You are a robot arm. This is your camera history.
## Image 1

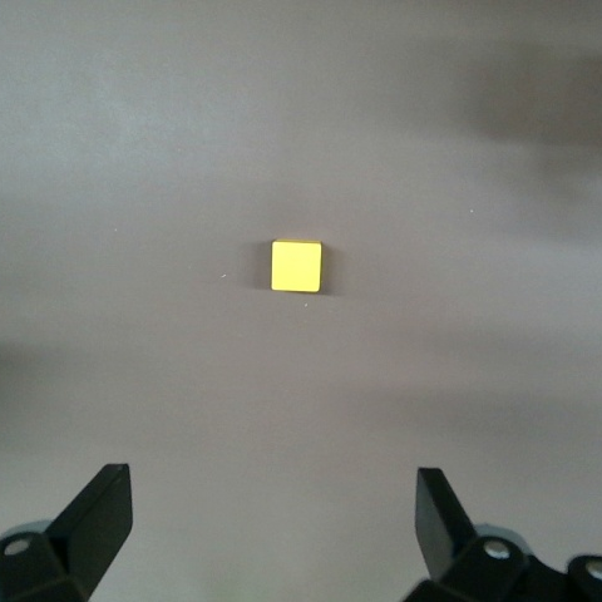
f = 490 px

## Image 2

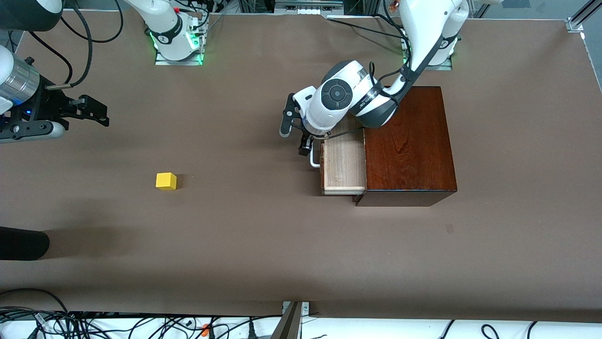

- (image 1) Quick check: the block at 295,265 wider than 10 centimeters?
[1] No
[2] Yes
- [1] No
